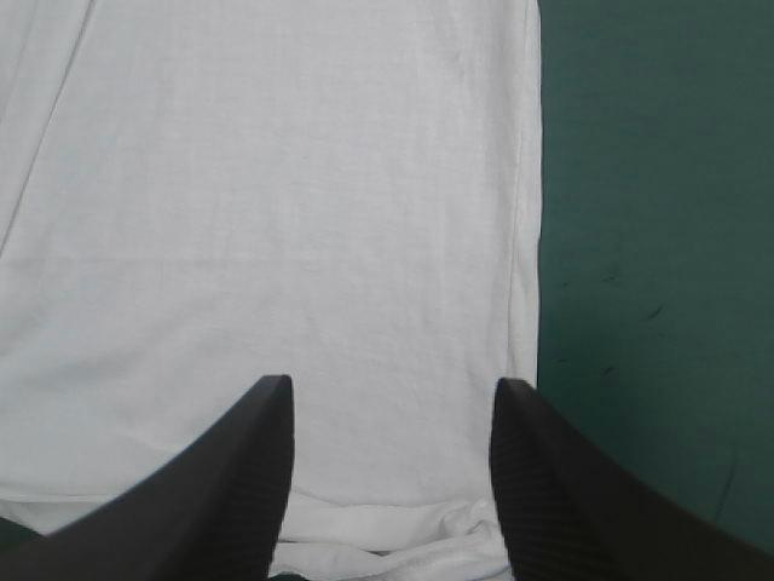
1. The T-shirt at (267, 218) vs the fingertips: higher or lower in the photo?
In the photo, the T-shirt at (267, 218) appears higher than the fingertips.
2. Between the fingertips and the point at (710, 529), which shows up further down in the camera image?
The point at (710, 529) is further down in the camera image.
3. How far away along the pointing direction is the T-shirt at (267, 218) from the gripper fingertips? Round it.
About 0.20 m, forward only.
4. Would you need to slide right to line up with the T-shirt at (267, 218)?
No
